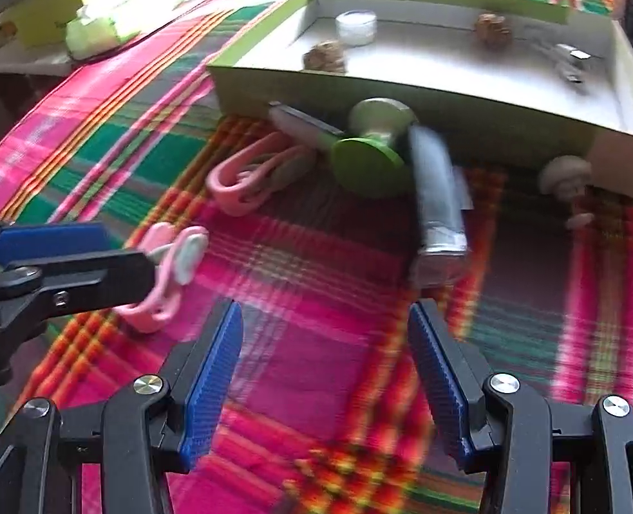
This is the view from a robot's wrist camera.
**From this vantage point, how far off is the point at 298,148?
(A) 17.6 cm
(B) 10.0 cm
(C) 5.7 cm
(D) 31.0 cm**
(A) 17.6 cm

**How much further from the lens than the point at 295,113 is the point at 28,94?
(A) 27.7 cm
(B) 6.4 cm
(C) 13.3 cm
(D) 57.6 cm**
(D) 57.6 cm

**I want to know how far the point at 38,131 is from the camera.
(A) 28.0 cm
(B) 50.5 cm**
(A) 28.0 cm

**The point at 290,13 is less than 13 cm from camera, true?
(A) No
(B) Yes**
(A) No

